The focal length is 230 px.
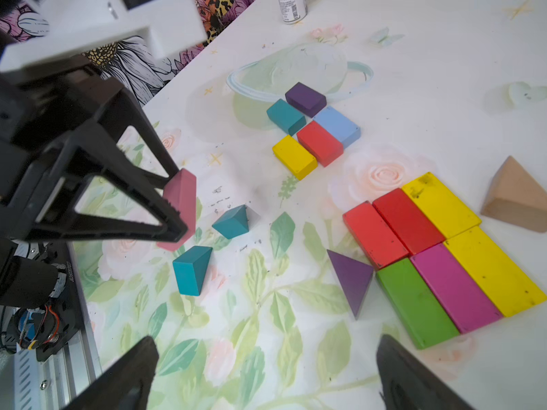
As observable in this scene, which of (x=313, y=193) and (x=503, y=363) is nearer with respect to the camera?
(x=503, y=363)

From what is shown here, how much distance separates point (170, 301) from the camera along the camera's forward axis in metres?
0.272

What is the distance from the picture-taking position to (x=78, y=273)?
0.351 m

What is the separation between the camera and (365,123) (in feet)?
0.971

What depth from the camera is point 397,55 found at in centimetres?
33.1

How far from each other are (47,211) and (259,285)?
18.3cm

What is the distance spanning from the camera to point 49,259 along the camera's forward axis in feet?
1.223

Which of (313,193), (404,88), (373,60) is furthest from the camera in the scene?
(373,60)

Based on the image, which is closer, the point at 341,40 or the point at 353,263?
the point at 353,263

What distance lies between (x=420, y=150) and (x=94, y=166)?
0.289 m

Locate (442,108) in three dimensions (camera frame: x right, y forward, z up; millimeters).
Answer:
(190, 271, 101)

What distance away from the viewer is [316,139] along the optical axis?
11.44 inches

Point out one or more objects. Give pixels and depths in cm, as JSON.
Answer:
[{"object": "purple triangle", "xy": [351, 280], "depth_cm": 19.0}, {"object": "tan triangle", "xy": [519, 202], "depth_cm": 18.0}]

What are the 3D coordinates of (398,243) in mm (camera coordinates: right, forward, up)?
(109, 205, -32)

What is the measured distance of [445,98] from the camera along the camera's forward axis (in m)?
0.275

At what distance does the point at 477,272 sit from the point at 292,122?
0.799 feet

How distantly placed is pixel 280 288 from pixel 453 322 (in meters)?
0.142

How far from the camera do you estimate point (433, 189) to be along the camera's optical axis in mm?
217
